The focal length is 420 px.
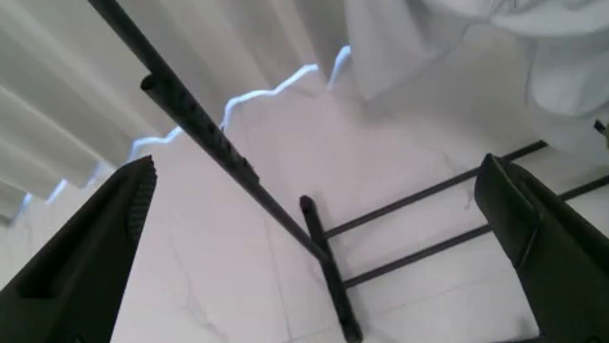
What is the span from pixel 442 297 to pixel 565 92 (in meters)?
0.538

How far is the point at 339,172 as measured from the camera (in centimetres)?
122.1

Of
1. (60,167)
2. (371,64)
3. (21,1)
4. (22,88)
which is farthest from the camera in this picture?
(60,167)

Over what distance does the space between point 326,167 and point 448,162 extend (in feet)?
1.093

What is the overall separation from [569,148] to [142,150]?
1.298 metres

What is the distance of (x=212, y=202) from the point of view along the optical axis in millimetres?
1310

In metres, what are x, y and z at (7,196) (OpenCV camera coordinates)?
(-1.092, 0.090, 1.476)

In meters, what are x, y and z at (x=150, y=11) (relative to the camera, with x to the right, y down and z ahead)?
(-0.404, -0.422, 1.091)

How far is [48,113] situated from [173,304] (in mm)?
688

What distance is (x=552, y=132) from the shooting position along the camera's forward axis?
0.743 metres

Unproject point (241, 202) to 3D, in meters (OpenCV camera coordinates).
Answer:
(-0.193, 0.096, 1.276)

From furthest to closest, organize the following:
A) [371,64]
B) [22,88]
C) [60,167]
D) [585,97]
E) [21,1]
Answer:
1. [60,167]
2. [22,88]
3. [21,1]
4. [371,64]
5. [585,97]

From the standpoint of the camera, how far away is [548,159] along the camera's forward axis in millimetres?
1053

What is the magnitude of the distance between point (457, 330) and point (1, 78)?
1314mm

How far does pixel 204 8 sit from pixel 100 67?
360 mm

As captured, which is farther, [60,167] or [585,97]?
[60,167]

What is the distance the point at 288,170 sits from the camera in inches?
50.37

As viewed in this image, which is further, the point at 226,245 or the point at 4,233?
the point at 4,233

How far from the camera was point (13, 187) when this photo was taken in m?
1.442

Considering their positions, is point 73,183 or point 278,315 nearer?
point 278,315

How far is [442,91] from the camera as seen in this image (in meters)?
1.246

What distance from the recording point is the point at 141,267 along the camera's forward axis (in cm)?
126.2

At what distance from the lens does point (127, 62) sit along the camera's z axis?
1205mm
